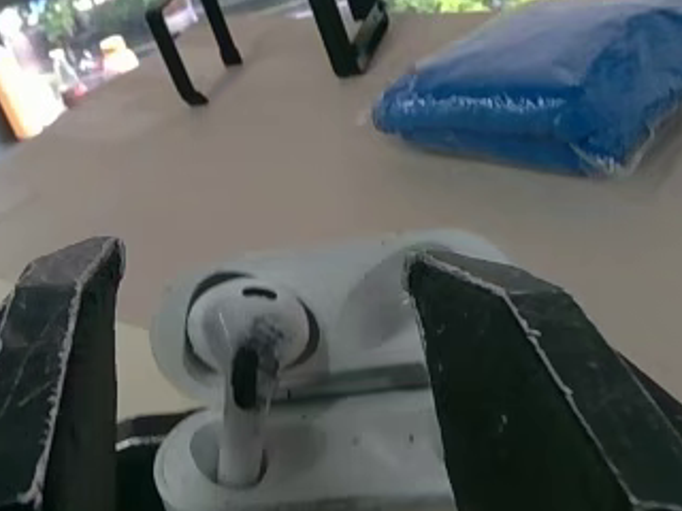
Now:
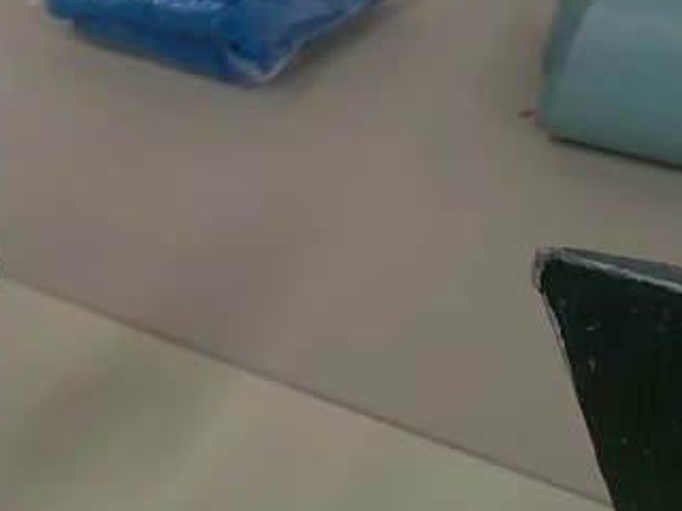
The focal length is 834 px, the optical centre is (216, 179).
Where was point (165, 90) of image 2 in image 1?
[512, 195]
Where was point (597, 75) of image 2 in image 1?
out of view
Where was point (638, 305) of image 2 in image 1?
on the gripper
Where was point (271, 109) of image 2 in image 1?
[636, 202]
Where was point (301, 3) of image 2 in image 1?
[650, 81]
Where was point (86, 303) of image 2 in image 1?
hidden
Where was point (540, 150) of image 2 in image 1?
out of view
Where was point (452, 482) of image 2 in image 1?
out of view
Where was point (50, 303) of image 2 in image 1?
hidden
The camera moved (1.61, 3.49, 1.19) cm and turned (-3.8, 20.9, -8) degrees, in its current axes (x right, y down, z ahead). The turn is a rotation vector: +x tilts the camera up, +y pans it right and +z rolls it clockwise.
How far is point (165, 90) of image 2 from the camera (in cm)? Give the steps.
In image 1: (512, 195)
Lens distortion: small
Corrected for the turn = (512, 195) rotated by (3.8, -20.9, 8) degrees = (196, 158)
Disparity in y = 158 - 90 = 68 px
Pixels from centre = 158 - 179 = -21 px
Depth = (focal length * move down - pixels from centre * move ahead) / disparity = (834 * 3.49 - (-21) * 1.19) / 68 = (2910.66 - (-24.99)) / 68 = 2935.65 / 68 = 43.2 cm
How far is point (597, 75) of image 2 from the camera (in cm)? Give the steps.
In image 1: out of view, so can't triangulate
Depth by eye: about 35.7 cm
